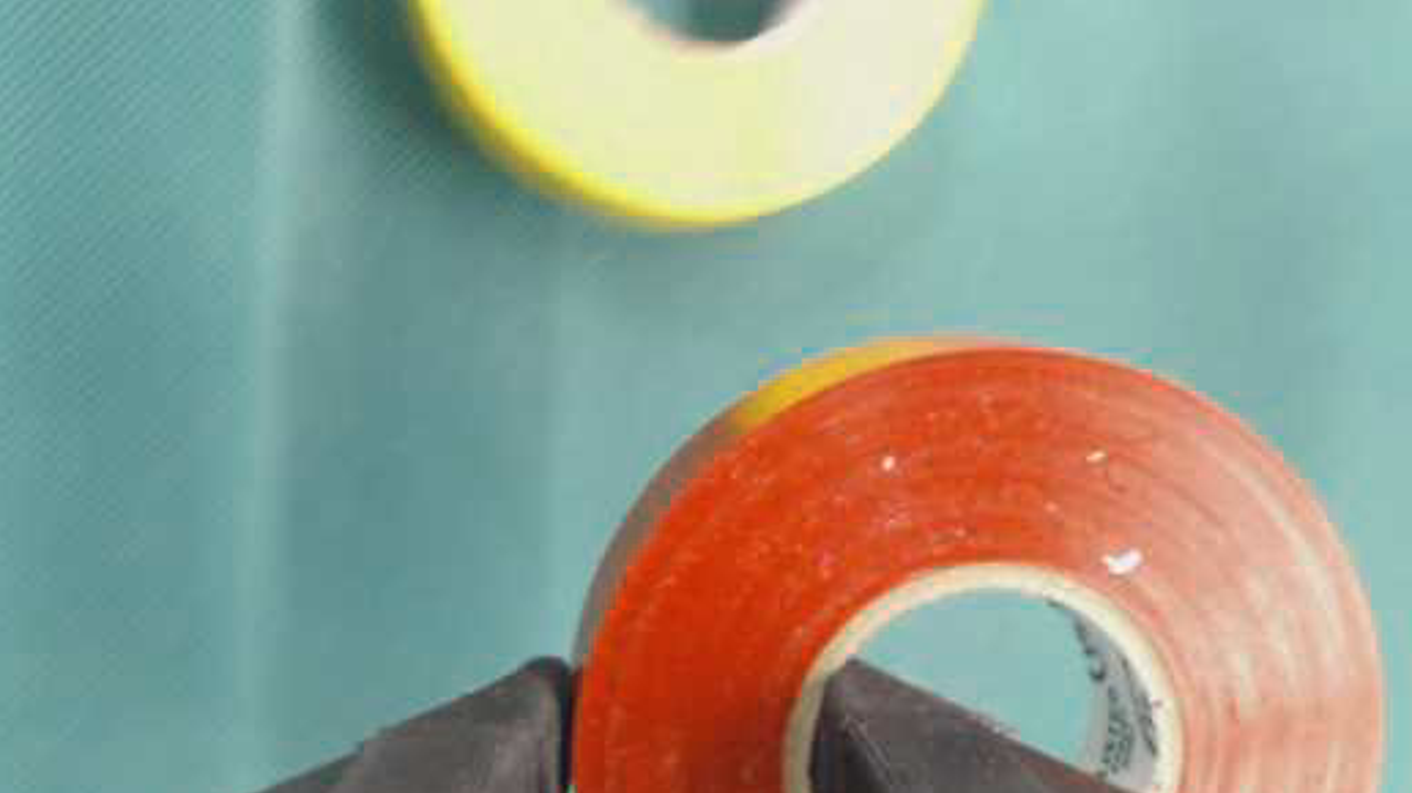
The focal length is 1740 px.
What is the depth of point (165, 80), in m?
0.230
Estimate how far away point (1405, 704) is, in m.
0.284
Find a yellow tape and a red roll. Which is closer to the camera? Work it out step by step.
Yellow tape: pixel (666, 132), depth ≈ 22.8 cm
Red roll: pixel (904, 474), depth ≈ 13.4 cm
Compare the depths: 13.4 < 22.8
Answer: red roll
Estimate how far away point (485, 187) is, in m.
0.241
